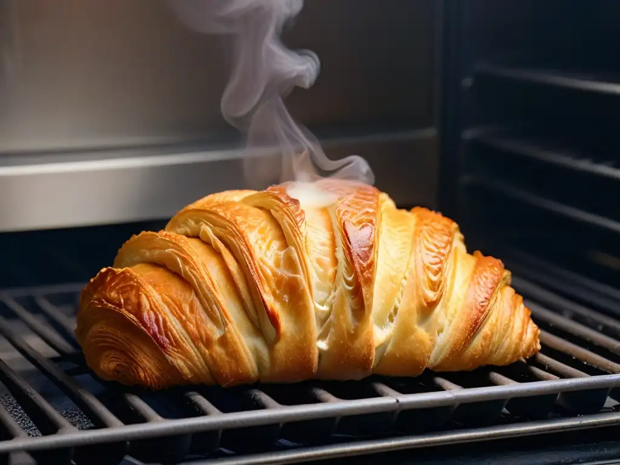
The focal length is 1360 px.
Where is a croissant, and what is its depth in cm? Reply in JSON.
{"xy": [299, 293], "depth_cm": 45.4}
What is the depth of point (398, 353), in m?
0.465
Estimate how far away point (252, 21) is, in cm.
55.9
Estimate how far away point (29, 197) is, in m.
0.560
